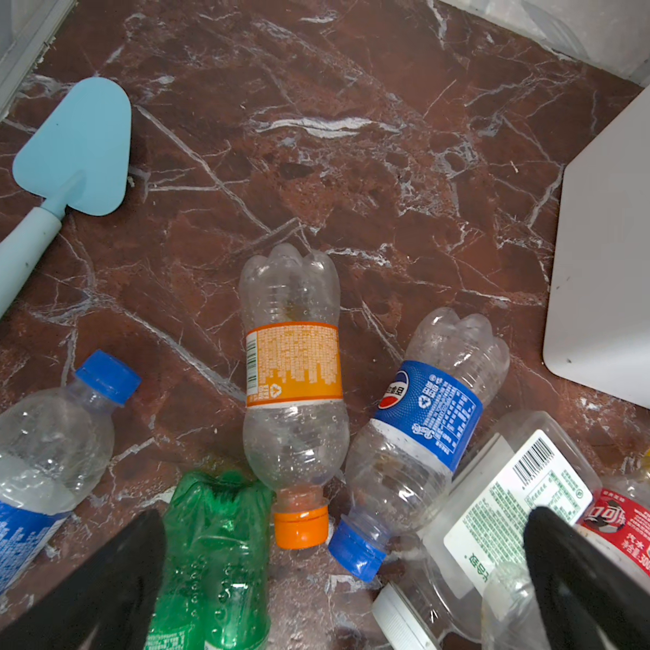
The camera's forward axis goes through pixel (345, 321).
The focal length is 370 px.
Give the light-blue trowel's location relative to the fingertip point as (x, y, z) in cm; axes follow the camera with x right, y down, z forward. (-18.8, -15.4, 15.7)
